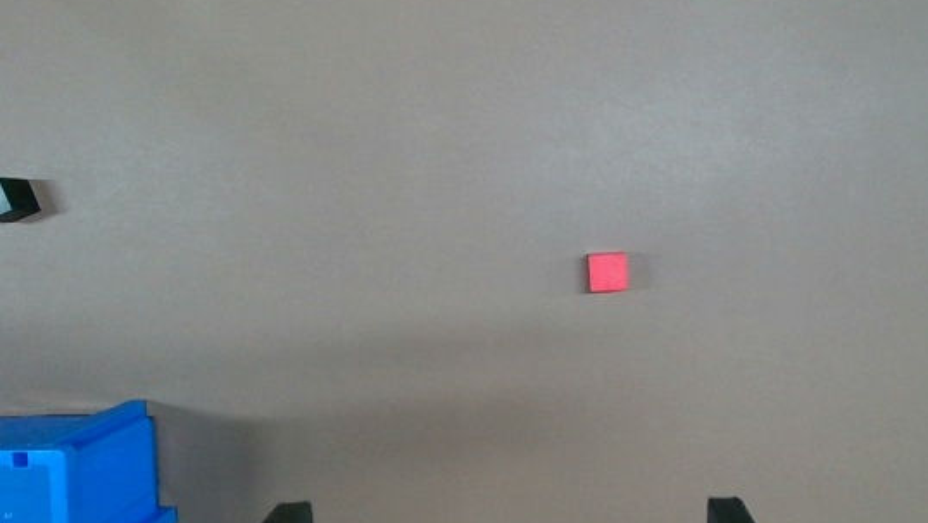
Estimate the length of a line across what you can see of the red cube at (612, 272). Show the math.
Real size ≈ 4.1 cm
Opposite edges: (585, 272), (628, 272)
Size in the image = 628 - 585 = 43 px
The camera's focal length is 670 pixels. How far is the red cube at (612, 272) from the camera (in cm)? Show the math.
Distance from the camera = focal length · real size / size in the image = 670 · 4.1 / 43 = 63.9 cm
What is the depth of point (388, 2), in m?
0.655
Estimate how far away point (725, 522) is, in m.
0.139
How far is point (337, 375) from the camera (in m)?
0.687
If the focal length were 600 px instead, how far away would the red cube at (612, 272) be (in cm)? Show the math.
Distance from the camera = focal length · real size / size in the image = 600 · 4.1 / 43 = 57.2 cm
